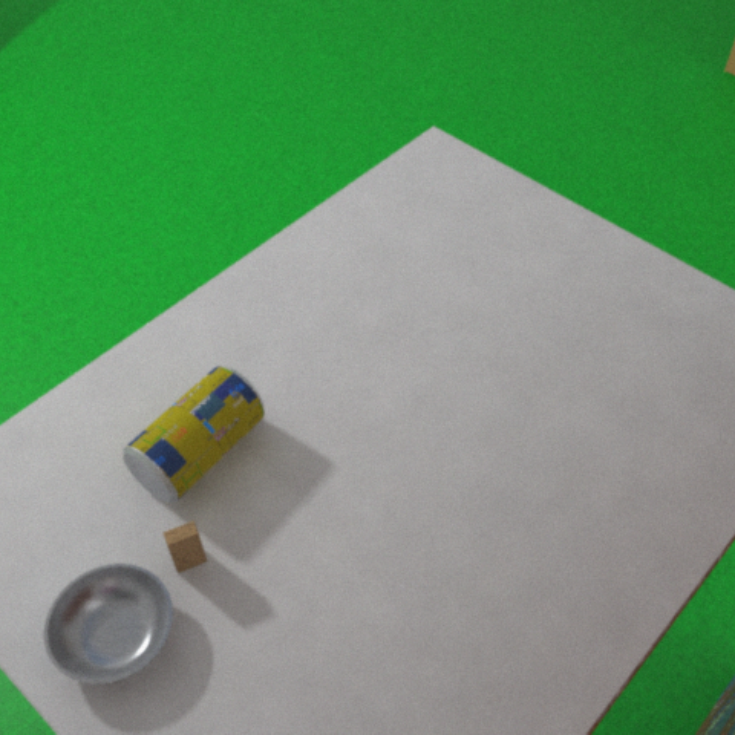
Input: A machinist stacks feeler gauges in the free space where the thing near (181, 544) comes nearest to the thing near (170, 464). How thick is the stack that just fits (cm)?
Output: 4.1
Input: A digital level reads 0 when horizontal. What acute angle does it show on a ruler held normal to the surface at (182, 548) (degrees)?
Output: 1
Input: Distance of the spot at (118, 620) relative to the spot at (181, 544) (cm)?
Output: 8.2
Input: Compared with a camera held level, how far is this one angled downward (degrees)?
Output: 51
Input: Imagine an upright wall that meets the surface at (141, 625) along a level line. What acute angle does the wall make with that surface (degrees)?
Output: 87
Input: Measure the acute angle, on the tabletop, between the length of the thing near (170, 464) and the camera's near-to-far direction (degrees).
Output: 38
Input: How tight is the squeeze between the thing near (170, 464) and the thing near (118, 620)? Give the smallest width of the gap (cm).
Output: 6.7
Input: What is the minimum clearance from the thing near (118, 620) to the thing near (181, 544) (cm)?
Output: 1.9
